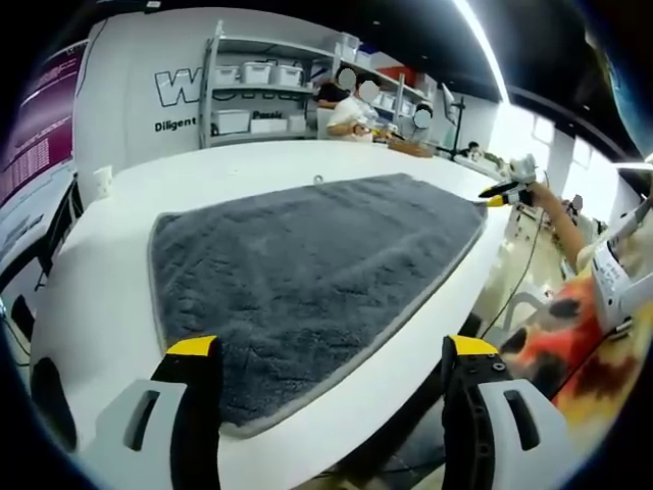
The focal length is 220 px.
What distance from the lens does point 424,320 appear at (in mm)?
187

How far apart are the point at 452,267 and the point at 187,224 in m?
0.382

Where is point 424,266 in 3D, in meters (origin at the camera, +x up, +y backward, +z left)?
(-0.027, -0.252, -0.117)

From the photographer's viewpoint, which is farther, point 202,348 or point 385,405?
point 385,405

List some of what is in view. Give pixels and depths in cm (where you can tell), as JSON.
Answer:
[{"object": "grey towel", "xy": [306, 265], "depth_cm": 22.9}, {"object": "white table", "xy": [235, 163], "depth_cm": 60.5}, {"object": "paper cup", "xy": [102, 182]}]

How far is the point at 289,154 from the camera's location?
77.4 centimetres

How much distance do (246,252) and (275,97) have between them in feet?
9.939

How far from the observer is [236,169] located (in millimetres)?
538

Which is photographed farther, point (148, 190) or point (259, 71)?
point (259, 71)

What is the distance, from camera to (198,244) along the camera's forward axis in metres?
0.233

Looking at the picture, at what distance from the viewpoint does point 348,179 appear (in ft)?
1.801

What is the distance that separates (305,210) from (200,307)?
0.225 m

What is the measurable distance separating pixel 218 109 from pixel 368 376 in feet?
9.561

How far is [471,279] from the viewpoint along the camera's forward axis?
0.811 ft

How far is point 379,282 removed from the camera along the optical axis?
0.219m

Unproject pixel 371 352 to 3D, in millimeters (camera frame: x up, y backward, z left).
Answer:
(-85, -154, -32)

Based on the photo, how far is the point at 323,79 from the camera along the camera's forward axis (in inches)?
99.45

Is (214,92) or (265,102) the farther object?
(265,102)
